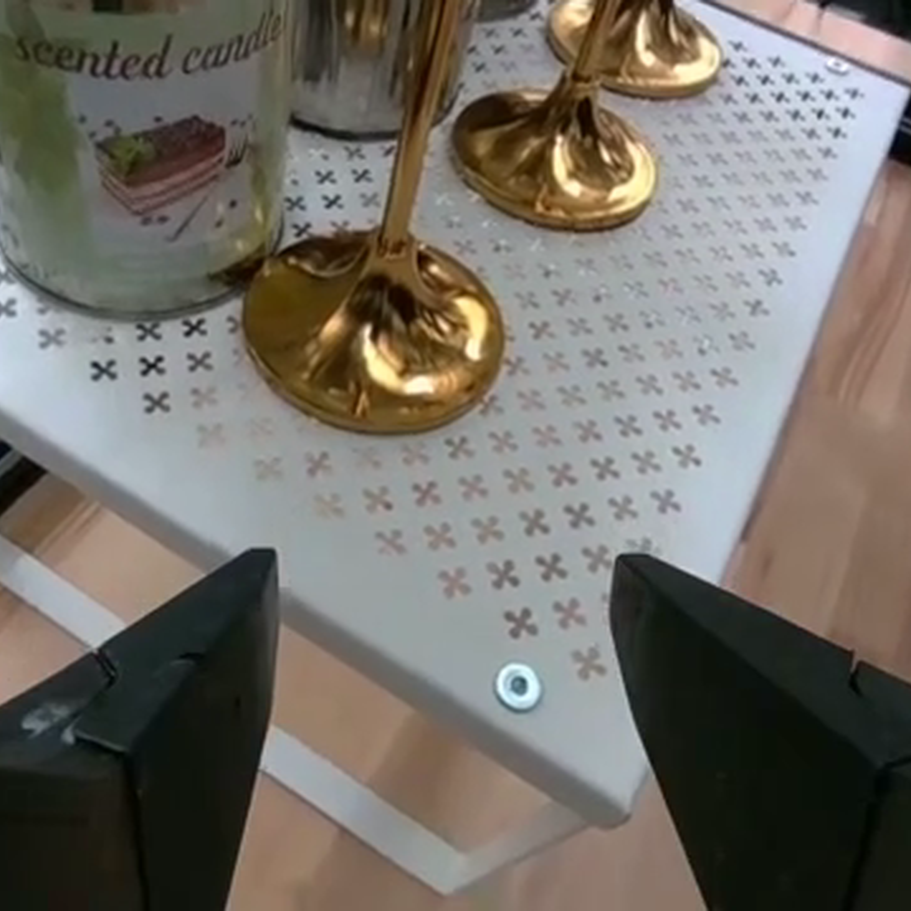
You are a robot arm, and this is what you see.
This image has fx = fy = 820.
The along-axis distance from the fingertips to the slim gold stemmed holder @ (375,337) works out to 99 mm.
The side-to-side move that centers the gripper on the slim gold stemmed holder @ (375,337) is 11 mm left.
Viewed through the wrist-mounted camera, the slim gold stemmed holder @ (375,337) is displaced vertically from the gripper's boresight by 16 mm up.
